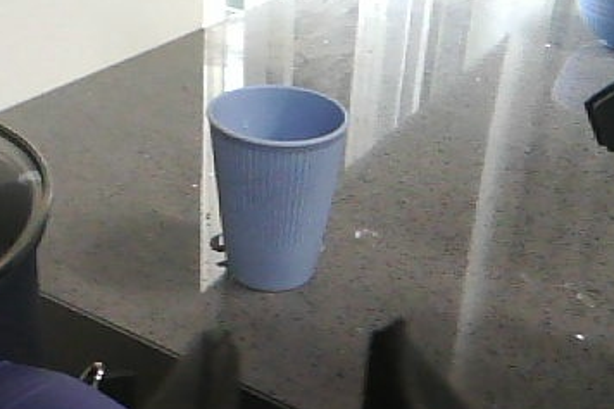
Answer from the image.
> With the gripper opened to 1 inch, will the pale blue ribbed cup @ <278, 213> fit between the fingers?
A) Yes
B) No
B)
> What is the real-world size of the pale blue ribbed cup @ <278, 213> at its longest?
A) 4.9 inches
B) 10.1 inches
A)
